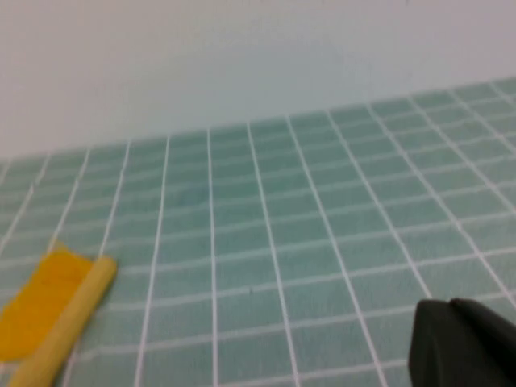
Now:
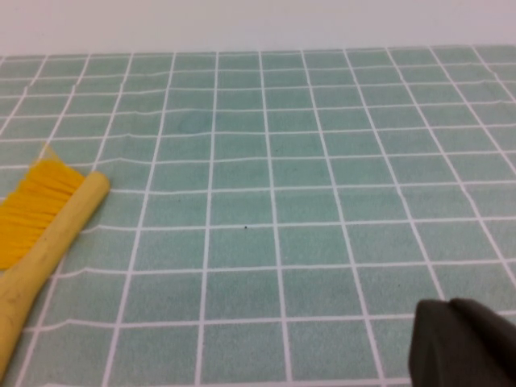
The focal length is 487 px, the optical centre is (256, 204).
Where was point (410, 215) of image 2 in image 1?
[410, 259]
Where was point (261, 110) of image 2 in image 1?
[255, 176]
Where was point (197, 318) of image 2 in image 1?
[211, 384]
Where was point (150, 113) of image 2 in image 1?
[150, 193]
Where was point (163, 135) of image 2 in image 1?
[164, 212]
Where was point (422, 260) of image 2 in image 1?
hidden
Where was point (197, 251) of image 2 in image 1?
[206, 319]
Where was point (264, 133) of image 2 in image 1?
[260, 198]
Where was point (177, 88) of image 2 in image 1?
[174, 166]
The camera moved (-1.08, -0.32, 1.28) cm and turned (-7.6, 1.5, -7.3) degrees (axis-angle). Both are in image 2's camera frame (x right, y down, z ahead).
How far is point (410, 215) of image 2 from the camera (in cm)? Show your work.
Match in image 1: (410, 259)
Lens distortion: small
With the camera's turn undone = (410, 259) rotated by (7.6, -1.5, 7.3) degrees = (391, 212)
Parallax in x = 391 − 410 = -19 px
Pixels from centre = 391 − 256 = 135 px
Depth = (focal length × move right − pixels from centre × move ahead) ÷ parallax = (487 × (-1.08) − 135 × 1.28) ÷ (-19) = (-525.96 − 172.8) ÷ (-19) = -698.76 ÷ (-19) = 36.8 cm
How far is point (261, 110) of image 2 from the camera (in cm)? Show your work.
Match in image 1: (255, 176)
Lens distortion: small
With the camera's turn undone = (255, 176) rotated by (7.6, -1.5, 7.3) degrees = (250, 110)
Parallax in x = 250 − 261 = -11 px
Pixels from centre = 250 − 256 = -6 px
Depth = (focal length × move right − pixels from centre × move ahead) ÷ parallax = (487 × (-1.08) − (-6) × 1.28) ÷ (-11) = (-525.96 − (-7.68)) ÷ (-11) = -518.28 ÷ (-11) = 47.1 cm
